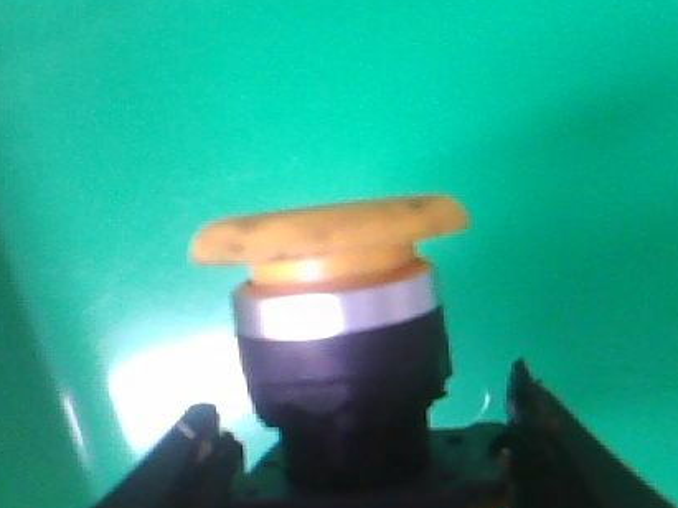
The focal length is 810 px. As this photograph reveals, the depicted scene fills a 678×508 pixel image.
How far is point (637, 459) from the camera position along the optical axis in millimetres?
216

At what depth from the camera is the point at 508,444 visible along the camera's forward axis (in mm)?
98

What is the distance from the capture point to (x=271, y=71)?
233 millimetres

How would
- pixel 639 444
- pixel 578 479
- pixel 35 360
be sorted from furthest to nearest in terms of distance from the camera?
pixel 35 360
pixel 639 444
pixel 578 479

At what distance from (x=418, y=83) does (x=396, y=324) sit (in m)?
0.146

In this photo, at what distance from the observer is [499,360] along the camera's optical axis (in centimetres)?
22.2

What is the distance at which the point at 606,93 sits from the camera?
0.218 metres

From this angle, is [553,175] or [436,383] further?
[553,175]

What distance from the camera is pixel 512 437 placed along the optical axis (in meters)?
0.100

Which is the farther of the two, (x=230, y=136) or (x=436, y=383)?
(x=230, y=136)

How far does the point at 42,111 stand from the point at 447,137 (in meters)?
0.121

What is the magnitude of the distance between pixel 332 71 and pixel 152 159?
0.059 metres

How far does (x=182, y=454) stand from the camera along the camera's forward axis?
0.091 metres

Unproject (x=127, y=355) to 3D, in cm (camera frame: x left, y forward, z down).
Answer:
(6.2, 24.0, 3.0)

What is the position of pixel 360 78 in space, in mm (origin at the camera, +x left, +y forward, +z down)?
(-6, 229, -50)

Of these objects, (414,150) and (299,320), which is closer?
(299,320)

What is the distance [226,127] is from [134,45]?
0.123 ft

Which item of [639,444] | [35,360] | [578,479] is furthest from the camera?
[35,360]

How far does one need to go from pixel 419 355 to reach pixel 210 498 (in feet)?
0.092

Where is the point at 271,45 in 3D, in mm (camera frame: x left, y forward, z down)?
(19, 233, -60)

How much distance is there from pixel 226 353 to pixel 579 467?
6.30 inches

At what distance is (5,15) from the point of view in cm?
24.5

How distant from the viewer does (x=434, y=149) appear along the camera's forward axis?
0.740 feet
